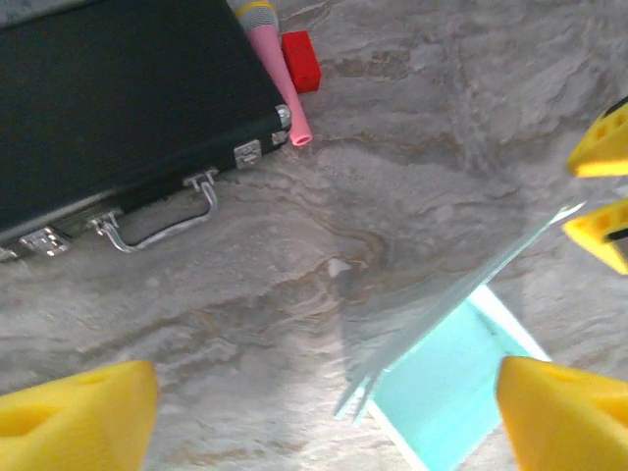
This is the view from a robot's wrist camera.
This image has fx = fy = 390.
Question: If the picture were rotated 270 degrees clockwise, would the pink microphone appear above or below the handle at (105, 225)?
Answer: above

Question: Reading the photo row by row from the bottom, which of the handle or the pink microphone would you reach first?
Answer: the handle

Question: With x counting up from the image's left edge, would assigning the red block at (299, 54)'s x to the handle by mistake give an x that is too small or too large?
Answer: too large

